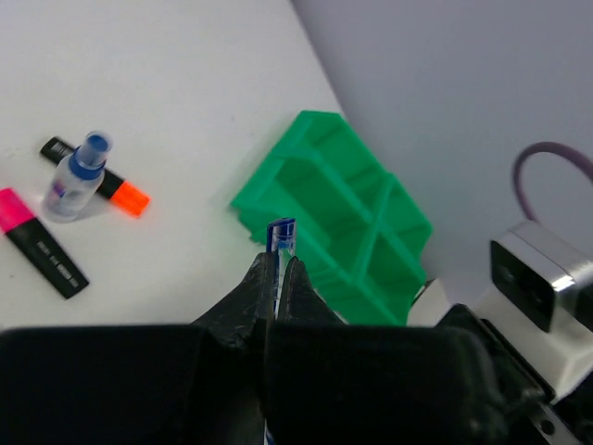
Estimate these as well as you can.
Operator: Depth to the white blue-capped bottle at pixel [74, 181], please.
Robot: approximately 27.2cm
Operator: Depth to point [346, 181], please.
Robot: approximately 64.2cm
Operator: Depth to point [305, 23], please.
Robot: approximately 77.3cm
